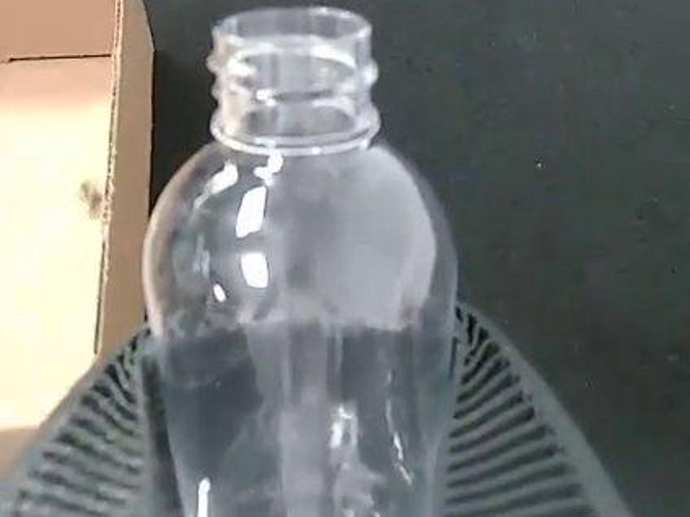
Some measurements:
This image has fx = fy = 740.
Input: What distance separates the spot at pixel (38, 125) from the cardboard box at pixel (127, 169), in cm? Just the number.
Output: 6.3
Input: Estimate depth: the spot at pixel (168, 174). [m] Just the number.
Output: 0.243
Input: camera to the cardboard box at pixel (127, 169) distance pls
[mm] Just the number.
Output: 207
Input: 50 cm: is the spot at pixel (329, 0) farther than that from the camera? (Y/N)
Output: N.
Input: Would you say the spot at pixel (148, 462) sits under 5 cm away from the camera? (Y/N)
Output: N.
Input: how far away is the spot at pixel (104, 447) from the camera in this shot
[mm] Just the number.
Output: 118
